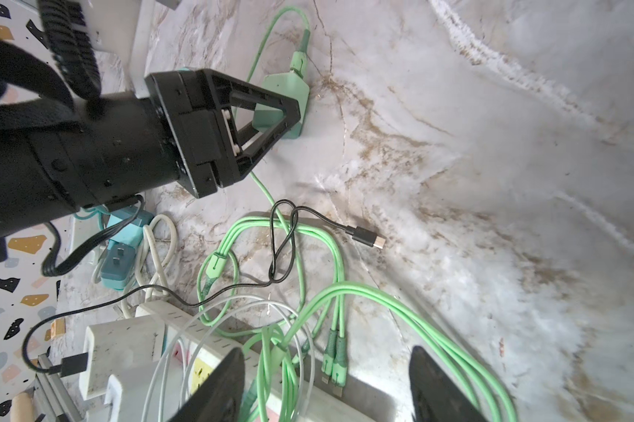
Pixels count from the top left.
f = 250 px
### Self-check: in my camera frame, up or down to aim at the white power strip near (335, 421)?
down

### lateral offset of the white power strip near (335, 421) from the gripper fingers (centimetres)? Leave out the unit. Positive means right.
+0.5

### Estimate how much forward motion is left before the fingertips draw even with the white power strip near (335, 421). I need it in centimetres. Leave out the unit.
2.7

